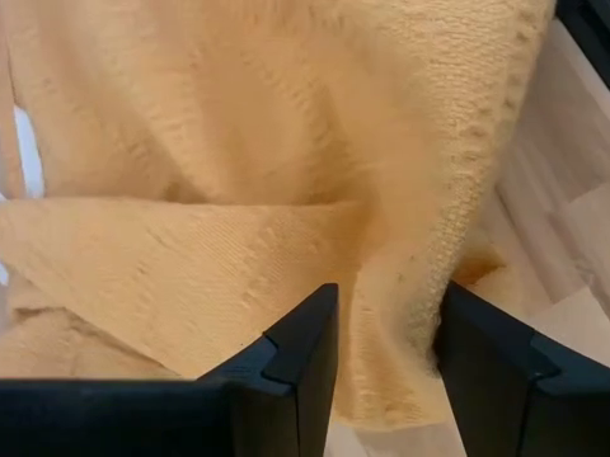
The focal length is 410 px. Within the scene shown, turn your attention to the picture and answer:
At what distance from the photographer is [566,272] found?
18.1 centimetres

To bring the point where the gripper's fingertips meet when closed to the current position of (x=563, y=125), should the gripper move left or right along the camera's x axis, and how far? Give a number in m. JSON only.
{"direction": "right", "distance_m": 0.102}

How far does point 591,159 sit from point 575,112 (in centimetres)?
2.4

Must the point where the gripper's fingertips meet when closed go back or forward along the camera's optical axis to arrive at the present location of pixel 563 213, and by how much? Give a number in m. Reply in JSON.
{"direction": "forward", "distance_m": 0.075}

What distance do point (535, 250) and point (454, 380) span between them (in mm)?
130

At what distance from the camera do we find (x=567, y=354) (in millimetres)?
64

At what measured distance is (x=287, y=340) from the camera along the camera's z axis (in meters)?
0.073

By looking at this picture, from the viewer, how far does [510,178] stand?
0.626 feet

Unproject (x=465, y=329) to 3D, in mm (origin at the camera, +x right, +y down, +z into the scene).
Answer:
(32, 20, 79)

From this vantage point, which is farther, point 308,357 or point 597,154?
point 597,154

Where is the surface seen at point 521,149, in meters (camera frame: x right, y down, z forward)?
(0.105, -0.039, 0.190)

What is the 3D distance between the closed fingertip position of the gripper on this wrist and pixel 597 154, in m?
0.147

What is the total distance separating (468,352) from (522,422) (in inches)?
0.81

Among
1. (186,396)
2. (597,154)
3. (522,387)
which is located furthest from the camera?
(597,154)

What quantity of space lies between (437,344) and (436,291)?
0.013 m

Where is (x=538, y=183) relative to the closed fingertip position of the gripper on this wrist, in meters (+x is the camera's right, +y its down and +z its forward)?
(0.090, -0.042, 0.079)

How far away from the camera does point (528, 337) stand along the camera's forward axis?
2.76 inches

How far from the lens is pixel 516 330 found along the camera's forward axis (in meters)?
0.073

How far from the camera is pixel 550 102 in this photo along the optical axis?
0.611ft

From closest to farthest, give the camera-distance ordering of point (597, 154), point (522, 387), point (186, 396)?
point (186, 396), point (522, 387), point (597, 154)

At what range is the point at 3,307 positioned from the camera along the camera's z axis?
286 mm

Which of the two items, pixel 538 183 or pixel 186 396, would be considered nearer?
pixel 186 396

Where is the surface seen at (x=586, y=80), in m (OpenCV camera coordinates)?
(0.133, -0.070, 0.181)

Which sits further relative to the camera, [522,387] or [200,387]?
[522,387]

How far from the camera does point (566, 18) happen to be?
0.601ft

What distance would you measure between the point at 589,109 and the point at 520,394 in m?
0.179

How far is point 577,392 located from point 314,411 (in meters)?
0.044
